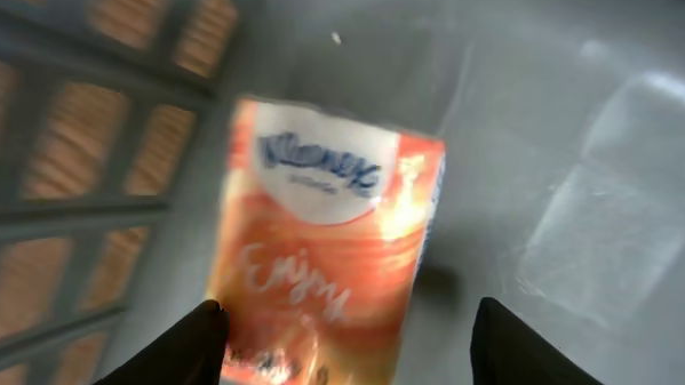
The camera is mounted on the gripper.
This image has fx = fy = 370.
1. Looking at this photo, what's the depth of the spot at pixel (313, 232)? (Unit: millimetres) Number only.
81
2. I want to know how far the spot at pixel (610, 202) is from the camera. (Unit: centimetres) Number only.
10.0
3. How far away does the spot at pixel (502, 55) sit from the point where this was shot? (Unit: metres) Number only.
0.102
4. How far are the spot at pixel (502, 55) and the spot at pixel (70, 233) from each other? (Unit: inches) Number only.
4.8
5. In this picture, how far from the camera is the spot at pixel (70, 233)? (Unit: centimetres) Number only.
8.9
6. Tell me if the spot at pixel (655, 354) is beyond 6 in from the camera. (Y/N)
N.
